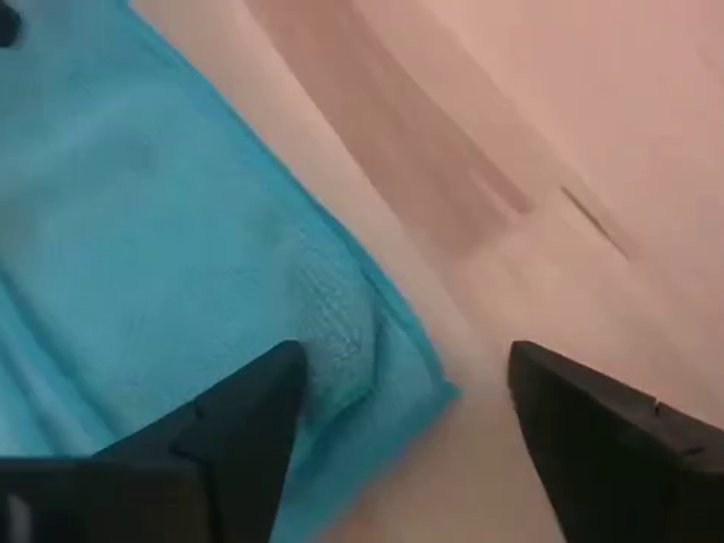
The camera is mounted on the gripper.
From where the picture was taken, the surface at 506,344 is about 0.117 m away.
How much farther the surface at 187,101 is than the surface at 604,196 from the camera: 0.026 m.
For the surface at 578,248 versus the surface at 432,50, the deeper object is the surface at 432,50.
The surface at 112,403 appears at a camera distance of 0.133 m.
